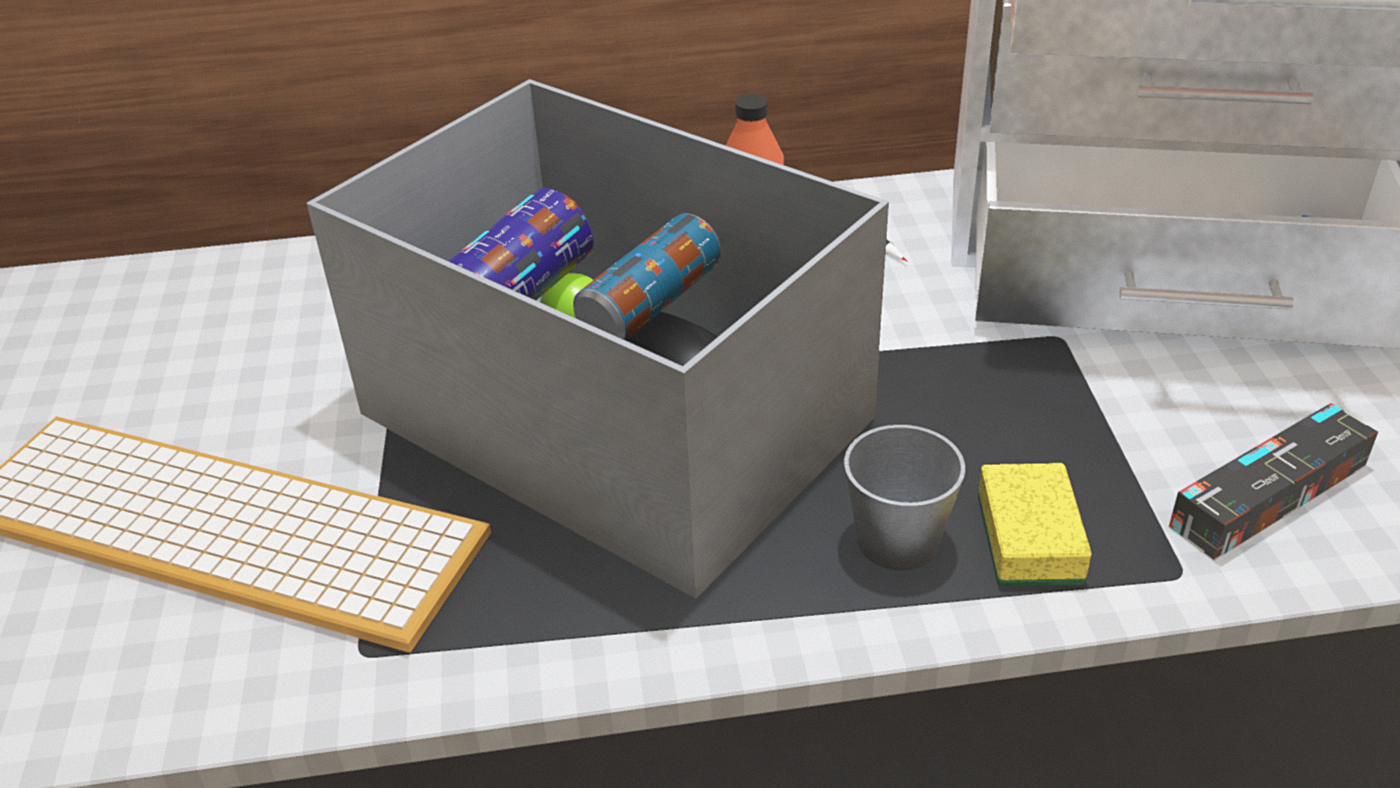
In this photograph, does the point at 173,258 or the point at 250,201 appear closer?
the point at 173,258

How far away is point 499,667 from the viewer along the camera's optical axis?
3.180ft

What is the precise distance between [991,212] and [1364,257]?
319 millimetres

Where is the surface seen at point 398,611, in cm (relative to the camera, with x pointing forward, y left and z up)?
(99.0, 22.5, -16.2)

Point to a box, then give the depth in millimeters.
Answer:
[1271,480], 1037 millimeters

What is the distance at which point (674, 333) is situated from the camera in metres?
1.168

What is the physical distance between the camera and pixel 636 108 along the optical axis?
5.117ft

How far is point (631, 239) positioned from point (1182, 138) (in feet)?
1.679

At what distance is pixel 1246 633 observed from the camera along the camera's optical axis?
987mm

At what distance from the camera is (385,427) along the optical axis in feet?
3.872

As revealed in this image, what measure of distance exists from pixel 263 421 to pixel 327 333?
0.134 metres

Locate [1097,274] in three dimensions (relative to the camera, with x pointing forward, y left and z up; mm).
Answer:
(1196, -358, 108)

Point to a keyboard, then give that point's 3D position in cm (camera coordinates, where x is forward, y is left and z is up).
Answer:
(237, 531), at (106.1, 36.9, -11.0)

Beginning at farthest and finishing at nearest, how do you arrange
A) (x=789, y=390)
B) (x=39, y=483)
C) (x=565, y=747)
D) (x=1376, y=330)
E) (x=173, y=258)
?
1. (x=565, y=747)
2. (x=173, y=258)
3. (x=1376, y=330)
4. (x=39, y=483)
5. (x=789, y=390)

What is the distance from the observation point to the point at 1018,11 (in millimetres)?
1019

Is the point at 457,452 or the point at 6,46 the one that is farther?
the point at 6,46

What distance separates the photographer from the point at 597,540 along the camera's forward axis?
1057 mm

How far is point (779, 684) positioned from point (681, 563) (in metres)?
0.118

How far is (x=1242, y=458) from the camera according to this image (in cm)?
105.7
